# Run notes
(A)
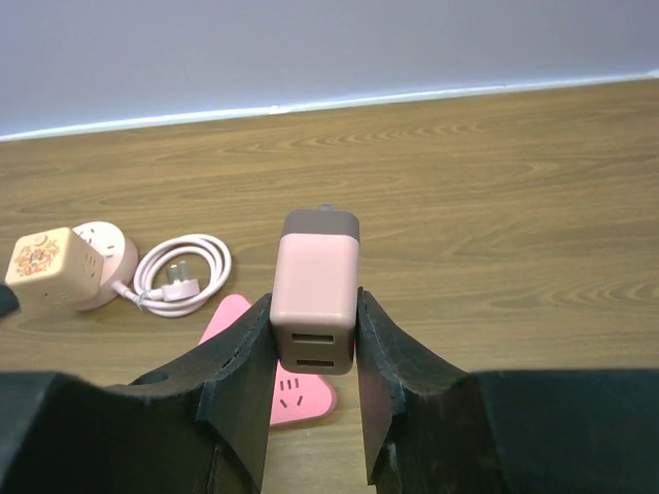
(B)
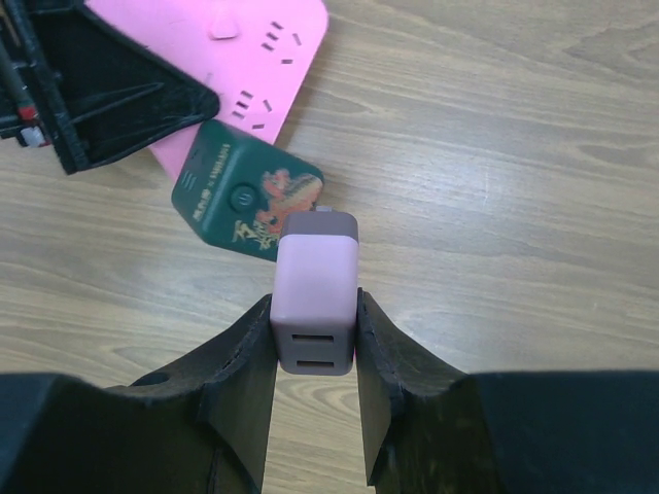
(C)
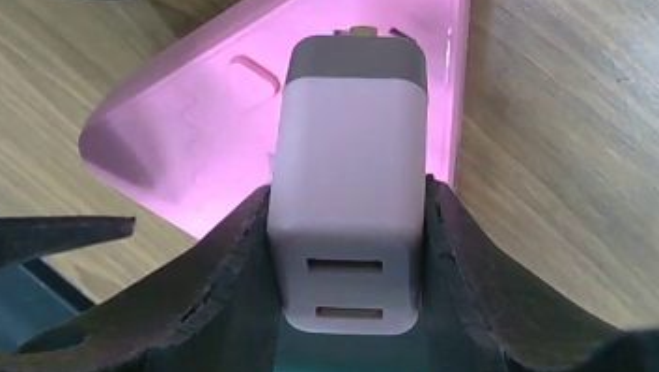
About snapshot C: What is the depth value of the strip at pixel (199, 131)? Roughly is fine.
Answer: Around 22 centimetres.
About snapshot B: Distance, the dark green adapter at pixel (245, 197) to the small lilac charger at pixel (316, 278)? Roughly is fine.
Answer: I get 10 centimetres.
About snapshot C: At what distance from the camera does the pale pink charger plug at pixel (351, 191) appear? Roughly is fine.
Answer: Depth: 12 centimetres.
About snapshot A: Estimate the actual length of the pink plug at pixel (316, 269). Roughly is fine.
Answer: I make the pink plug at pixel (316, 269) about 6 centimetres.
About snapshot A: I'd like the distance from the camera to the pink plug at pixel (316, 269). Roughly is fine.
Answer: 13 centimetres from the camera.
